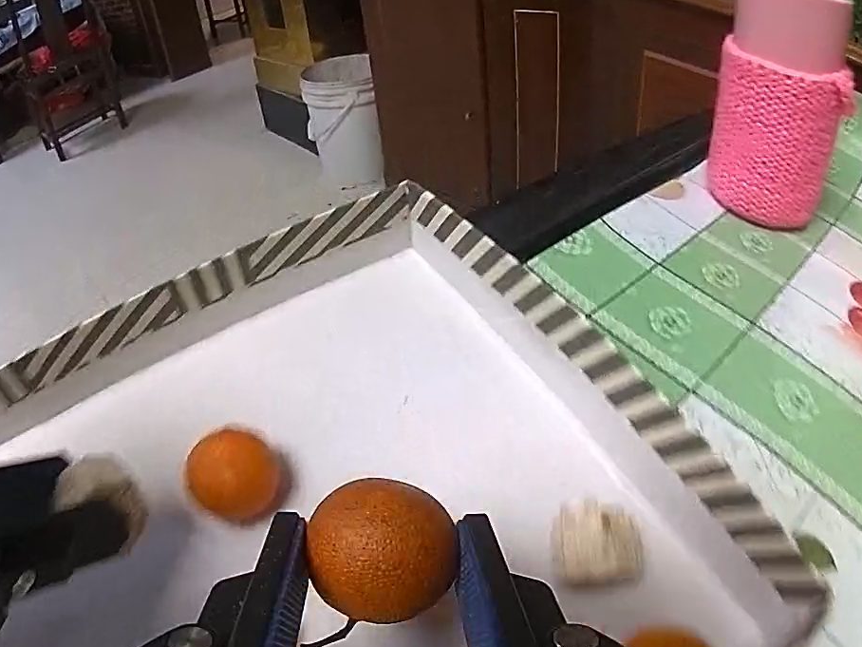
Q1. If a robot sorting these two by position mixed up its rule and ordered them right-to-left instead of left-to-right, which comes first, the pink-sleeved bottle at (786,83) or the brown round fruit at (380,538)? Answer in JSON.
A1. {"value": "the pink-sleeved bottle"}

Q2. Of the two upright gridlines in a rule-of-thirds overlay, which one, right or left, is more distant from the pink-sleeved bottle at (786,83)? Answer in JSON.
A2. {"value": "left"}

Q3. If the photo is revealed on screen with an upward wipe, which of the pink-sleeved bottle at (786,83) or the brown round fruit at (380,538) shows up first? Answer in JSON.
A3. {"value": "the brown round fruit"}

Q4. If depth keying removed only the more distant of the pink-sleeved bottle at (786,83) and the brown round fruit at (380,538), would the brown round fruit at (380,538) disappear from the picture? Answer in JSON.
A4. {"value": "no"}

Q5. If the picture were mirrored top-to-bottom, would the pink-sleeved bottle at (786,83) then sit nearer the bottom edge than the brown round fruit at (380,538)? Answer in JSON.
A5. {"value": "yes"}

